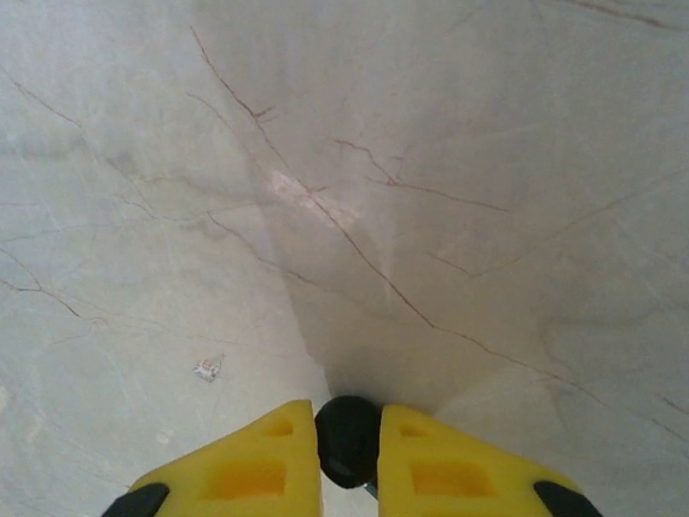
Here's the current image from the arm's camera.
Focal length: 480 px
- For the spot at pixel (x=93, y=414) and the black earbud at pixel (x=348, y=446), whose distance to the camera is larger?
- the spot at pixel (x=93, y=414)
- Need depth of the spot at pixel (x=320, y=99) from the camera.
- approx. 7.0 centimeters
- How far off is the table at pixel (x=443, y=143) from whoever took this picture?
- approx. 6.6 centimeters
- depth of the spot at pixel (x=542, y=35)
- approx. 5.7 centimeters
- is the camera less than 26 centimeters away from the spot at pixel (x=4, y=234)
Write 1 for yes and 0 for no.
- 1
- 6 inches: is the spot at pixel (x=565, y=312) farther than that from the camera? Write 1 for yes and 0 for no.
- 0
